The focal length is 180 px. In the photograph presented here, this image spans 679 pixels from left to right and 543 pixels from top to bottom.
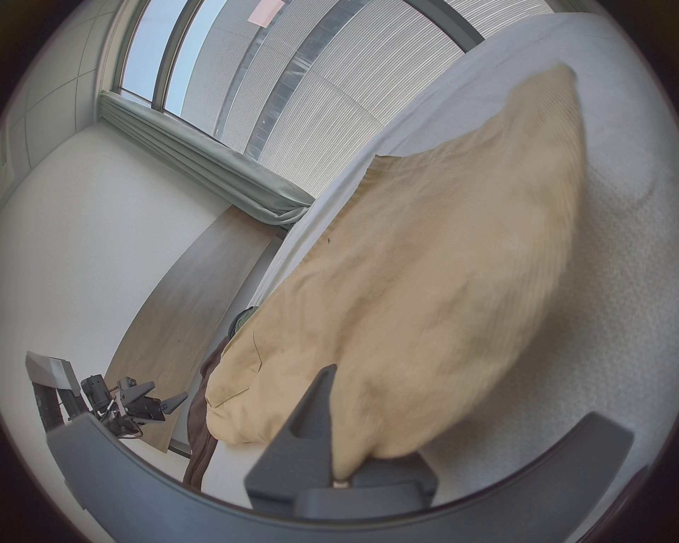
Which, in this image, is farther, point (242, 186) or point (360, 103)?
point (242, 186)

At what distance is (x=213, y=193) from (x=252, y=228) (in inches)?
17.17

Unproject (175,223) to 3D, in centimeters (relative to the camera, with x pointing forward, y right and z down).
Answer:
(89.2, -102.0, -30.2)

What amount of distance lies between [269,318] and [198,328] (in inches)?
33.20

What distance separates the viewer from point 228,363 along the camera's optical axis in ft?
0.601

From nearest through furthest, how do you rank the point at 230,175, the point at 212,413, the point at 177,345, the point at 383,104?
the point at 212,413 < the point at 177,345 < the point at 383,104 < the point at 230,175

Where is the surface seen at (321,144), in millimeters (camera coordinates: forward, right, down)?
(957, -99, -762)

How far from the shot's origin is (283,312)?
175 mm

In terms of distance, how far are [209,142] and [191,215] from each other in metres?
0.494

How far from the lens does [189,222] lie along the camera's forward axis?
0.952 m

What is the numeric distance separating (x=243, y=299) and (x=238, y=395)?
882 millimetres

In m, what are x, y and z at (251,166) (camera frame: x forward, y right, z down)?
(1.008, -0.555, -0.678)

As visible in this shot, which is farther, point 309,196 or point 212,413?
point 309,196

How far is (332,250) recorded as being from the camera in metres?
0.201

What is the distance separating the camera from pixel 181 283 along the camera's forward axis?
766 mm

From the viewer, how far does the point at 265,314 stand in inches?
7.43

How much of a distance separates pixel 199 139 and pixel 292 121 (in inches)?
24.70

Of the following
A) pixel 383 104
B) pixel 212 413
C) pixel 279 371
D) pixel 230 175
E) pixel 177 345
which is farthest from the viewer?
pixel 230 175

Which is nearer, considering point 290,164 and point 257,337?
point 257,337

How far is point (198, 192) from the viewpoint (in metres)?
1.062

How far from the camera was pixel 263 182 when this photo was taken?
1.046 m

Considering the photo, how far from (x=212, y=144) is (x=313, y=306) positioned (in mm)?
1380

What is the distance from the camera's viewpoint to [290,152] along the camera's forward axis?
1.027m
